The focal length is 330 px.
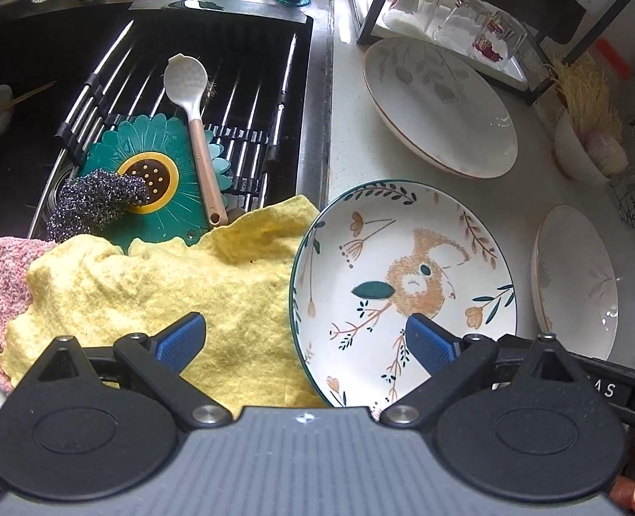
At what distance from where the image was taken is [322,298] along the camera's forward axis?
21.7 cm

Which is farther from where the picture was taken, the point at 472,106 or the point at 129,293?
the point at 472,106

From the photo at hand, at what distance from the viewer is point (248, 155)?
1.102 ft

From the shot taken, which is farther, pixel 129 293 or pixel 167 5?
pixel 167 5

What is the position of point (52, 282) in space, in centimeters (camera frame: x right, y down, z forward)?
(-16.8, 1.8, 15.9)

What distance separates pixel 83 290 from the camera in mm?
170

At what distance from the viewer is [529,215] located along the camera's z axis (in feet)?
1.02

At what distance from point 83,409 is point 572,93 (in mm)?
494

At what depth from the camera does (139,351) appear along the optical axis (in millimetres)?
82

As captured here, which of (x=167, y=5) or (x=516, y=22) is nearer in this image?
(x=167, y=5)

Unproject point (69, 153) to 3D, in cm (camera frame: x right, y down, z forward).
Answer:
(-24.7, -10.0, 24.6)

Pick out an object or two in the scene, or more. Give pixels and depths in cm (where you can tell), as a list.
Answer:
- yellow cloth (202, 290): 20.0 cm
- black sink (22, 74)
- scourer (92, 202): 24.7 cm
- teal flower mat (149, 175)
- white spoon (189, 92): 31.3 cm

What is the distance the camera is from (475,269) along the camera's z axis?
0.25m

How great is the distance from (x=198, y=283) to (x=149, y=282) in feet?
0.11

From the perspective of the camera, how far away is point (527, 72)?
379 mm

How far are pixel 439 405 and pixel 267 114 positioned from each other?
0.36 metres

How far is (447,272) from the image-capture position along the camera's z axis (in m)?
0.25

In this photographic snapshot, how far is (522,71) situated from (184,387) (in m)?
0.57
